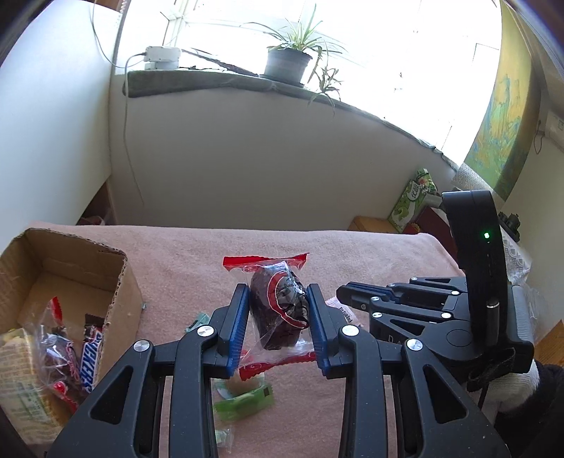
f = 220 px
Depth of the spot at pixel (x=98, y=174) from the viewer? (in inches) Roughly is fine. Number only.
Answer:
17
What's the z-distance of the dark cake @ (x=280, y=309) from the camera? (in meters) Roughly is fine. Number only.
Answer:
0.10
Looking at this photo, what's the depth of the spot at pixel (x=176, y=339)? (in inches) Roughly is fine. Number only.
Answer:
6
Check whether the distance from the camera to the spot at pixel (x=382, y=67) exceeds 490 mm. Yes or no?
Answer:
yes
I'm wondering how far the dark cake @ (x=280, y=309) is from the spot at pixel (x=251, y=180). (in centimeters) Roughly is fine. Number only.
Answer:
61
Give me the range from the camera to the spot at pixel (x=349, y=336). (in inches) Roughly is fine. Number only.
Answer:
3
